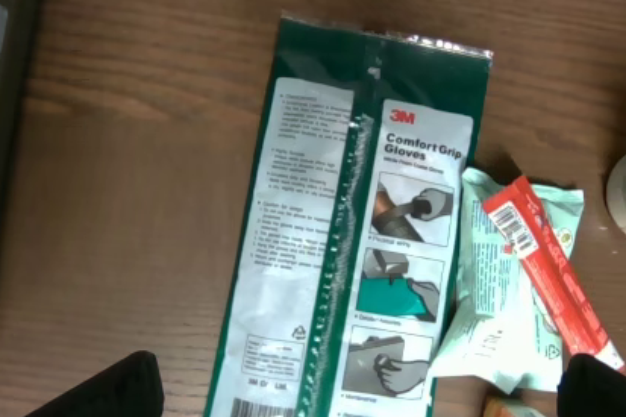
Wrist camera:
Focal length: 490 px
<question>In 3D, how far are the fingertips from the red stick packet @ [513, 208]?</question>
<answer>213 mm.</answer>
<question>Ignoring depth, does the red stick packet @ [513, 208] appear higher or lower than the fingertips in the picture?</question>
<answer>Higher.</answer>
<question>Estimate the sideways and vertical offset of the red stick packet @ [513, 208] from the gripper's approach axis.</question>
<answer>Right by 90 mm, then down by 54 mm.</answer>
